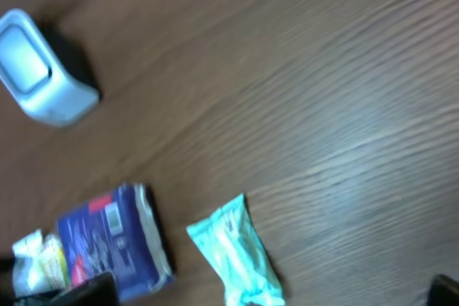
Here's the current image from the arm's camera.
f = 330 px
(1) If the purple packet at (109,234) and the teal pouch swapped places, which one would move leftward in the picture, the purple packet at (109,234) or the teal pouch?
Solution: the teal pouch
(2) Sweeping your eyes across this photo in one direction, from which side, left or right, should you start so that the teal pouch is seen before the purple packet at (109,234)?
Solution: right
